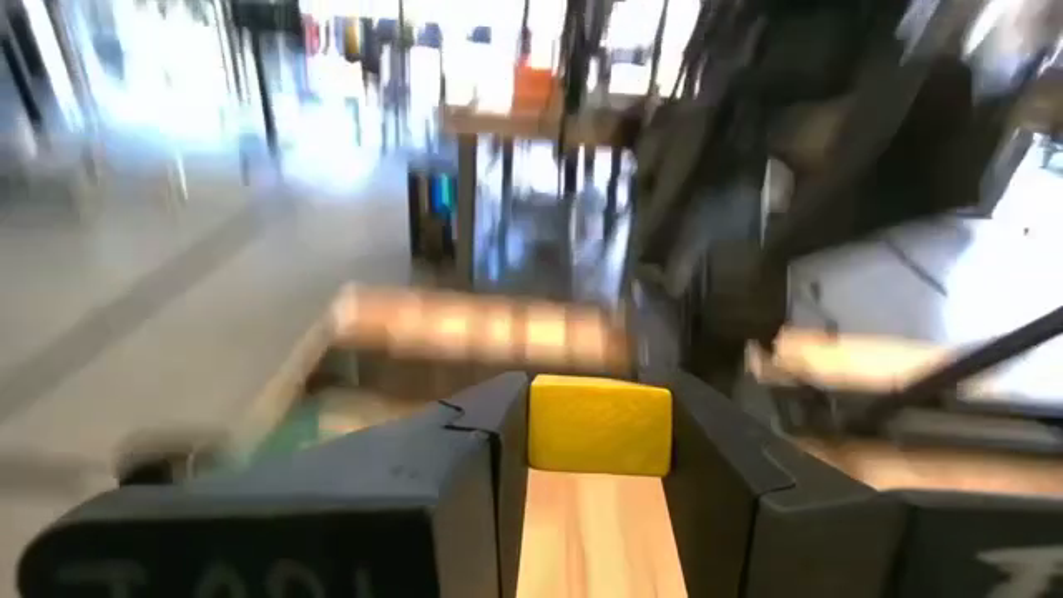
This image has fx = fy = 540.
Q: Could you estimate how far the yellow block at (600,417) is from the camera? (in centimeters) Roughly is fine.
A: 9
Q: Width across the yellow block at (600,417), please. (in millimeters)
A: 15
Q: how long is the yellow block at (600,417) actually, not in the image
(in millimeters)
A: 21
